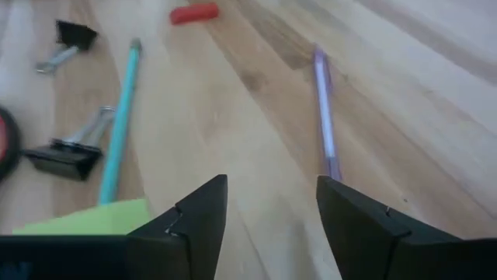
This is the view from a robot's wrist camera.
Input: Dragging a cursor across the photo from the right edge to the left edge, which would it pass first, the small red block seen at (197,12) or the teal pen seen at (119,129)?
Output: the small red block
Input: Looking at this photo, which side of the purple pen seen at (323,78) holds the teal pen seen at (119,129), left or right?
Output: left
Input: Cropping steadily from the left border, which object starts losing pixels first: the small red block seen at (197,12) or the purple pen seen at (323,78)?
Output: the small red block
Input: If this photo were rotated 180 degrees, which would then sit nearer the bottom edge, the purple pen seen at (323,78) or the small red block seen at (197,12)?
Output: the small red block
